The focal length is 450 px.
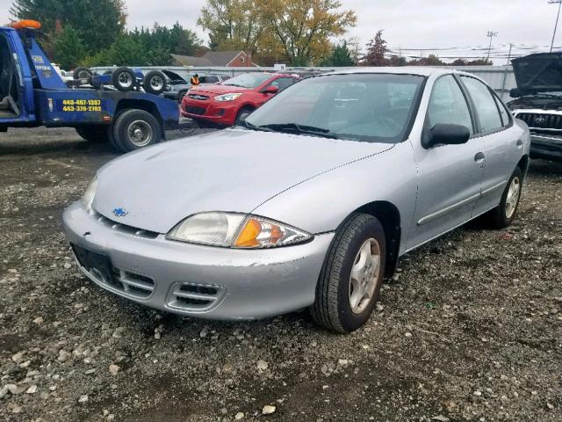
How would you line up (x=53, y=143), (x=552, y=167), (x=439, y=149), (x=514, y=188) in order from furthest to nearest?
1. (x=53, y=143)
2. (x=552, y=167)
3. (x=514, y=188)
4. (x=439, y=149)

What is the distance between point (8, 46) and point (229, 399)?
767 cm

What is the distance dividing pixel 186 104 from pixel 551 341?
390 inches

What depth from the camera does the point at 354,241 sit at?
2.38m

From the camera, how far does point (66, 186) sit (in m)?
6.00

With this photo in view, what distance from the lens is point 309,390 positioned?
2.17 meters

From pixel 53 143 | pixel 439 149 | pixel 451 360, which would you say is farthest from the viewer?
pixel 53 143

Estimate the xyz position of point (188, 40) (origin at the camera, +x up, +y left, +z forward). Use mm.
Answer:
(24771, 13505, 66312)

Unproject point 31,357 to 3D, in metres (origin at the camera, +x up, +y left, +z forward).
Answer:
(-0.76, 1.30, 2.37)

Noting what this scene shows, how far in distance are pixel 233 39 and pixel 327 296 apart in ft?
213

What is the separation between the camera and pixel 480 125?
375cm

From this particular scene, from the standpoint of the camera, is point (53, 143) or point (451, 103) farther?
point (53, 143)

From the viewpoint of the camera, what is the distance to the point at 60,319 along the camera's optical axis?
2729 millimetres

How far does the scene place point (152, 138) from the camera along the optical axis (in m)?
8.77

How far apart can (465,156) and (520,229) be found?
1.74m

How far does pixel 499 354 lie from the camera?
2.46m

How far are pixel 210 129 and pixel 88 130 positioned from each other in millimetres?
3408

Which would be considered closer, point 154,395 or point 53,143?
point 154,395

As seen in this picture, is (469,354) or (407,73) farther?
(407,73)

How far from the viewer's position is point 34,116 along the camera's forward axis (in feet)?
24.6

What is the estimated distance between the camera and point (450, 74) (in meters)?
3.67

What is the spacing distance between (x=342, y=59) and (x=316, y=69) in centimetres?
1373

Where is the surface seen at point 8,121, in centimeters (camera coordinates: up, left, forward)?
(144, 441, 735)
